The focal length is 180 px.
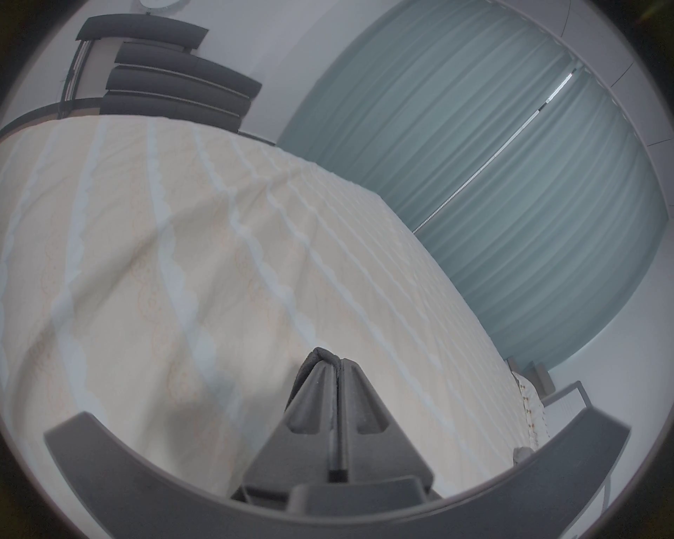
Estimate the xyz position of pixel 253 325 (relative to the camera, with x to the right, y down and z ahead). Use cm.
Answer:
(-5.6, 3.8, 11.5)

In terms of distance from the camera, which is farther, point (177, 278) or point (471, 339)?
point (471, 339)

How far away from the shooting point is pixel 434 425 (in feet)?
0.493

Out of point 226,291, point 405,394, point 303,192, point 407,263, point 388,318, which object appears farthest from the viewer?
point 407,263

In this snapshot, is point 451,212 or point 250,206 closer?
point 250,206

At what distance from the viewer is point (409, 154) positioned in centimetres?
111.2

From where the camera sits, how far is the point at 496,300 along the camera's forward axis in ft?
3.336

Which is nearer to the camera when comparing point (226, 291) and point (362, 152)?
point (226, 291)

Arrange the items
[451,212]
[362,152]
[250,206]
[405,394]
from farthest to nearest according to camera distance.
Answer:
[362,152]
[451,212]
[250,206]
[405,394]

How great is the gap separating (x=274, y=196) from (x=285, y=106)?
74.13 inches

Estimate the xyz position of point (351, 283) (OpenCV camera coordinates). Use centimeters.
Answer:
(1.9, 1.8, 22.6)

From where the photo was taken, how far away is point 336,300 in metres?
0.187

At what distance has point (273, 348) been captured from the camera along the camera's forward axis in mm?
113

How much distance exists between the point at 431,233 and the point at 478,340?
2.685 ft

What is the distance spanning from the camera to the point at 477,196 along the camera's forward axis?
959mm

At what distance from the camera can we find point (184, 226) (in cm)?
11.9

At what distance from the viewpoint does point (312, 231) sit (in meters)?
0.248

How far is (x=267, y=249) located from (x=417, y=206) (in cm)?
126.5

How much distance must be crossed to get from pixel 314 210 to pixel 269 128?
1885 mm

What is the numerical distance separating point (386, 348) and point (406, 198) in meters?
1.259

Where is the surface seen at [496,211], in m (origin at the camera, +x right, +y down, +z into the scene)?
(1.049, -0.378, 0.912)

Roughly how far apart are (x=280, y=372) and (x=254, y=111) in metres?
2.019

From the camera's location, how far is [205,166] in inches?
7.00
